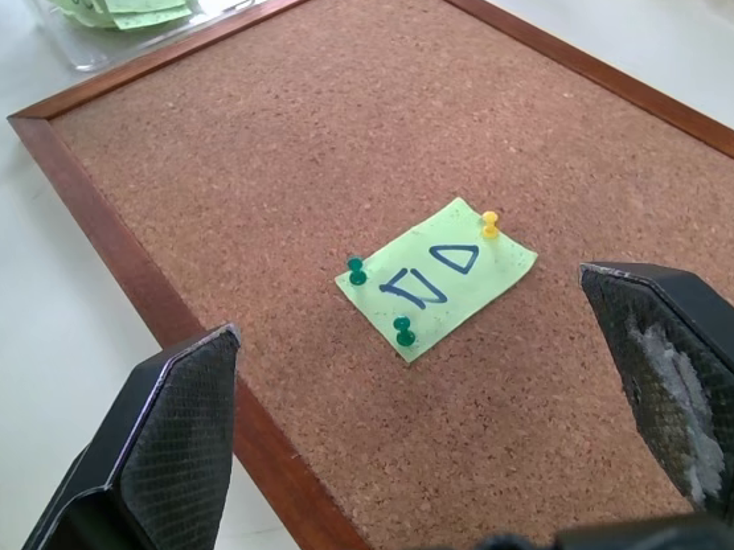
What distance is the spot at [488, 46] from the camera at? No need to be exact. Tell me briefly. I'd say 35 cm.
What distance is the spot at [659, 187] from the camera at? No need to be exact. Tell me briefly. I'd say 28 cm.
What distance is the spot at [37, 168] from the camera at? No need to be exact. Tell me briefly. I'd say 29 cm.
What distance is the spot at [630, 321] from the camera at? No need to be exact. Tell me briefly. I'd say 8 cm.
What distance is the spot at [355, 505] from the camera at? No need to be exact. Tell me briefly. I'd say 18 cm.
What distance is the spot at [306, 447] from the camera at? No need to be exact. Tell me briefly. I'd say 20 cm.
